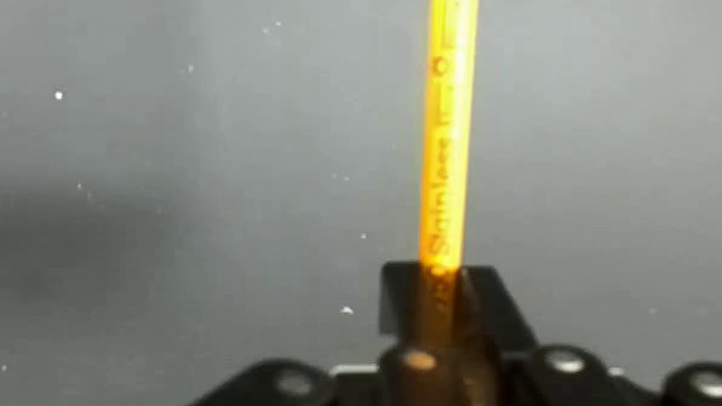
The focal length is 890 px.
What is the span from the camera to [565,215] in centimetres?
31.6

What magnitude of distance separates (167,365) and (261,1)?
11.5 cm

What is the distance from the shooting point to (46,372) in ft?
0.853

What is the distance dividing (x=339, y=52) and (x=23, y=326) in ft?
0.410

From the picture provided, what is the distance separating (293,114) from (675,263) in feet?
0.528

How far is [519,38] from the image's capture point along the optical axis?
0.958 ft

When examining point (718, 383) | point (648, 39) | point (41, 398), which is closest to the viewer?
point (718, 383)

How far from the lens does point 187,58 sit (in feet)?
0.833

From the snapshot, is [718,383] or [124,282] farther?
[124,282]

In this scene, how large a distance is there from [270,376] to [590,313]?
23.3cm

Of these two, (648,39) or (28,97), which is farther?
(648,39)

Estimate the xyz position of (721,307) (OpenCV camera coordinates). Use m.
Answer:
(0.137, 0.040, 0.354)

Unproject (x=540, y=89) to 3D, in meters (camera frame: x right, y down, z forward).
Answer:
(0.058, -0.037, 0.300)

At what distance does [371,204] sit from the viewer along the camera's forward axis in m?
0.287

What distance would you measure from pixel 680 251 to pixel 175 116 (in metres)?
0.195

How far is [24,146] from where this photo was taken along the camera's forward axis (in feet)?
0.796

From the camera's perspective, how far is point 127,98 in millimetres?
250

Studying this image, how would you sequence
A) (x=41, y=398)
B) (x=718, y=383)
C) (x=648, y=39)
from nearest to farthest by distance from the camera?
(x=718, y=383) → (x=41, y=398) → (x=648, y=39)

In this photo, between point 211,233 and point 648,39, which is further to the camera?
point 648,39

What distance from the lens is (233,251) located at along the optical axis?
27.3cm

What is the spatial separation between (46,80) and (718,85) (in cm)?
22.9

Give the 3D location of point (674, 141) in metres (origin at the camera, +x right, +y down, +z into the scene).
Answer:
(0.110, -0.022, 0.325)

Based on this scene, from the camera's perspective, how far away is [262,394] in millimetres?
116
